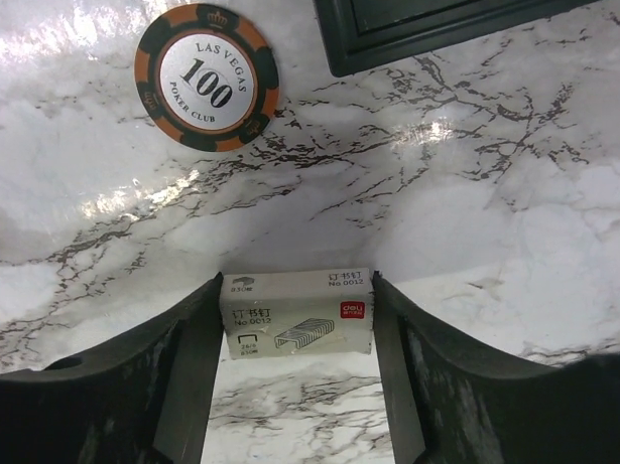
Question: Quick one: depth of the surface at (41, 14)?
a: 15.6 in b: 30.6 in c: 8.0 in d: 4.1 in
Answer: d

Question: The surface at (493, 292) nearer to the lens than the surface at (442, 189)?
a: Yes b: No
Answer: b

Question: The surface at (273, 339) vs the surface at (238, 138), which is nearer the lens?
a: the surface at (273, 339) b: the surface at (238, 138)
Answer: b

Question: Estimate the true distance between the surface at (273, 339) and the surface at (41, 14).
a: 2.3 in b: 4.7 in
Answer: b

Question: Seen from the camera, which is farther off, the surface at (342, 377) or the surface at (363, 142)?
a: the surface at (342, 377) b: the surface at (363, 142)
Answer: a

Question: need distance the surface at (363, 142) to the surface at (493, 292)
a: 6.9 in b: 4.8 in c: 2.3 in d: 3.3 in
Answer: d

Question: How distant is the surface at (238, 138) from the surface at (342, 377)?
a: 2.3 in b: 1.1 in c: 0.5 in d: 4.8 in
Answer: d

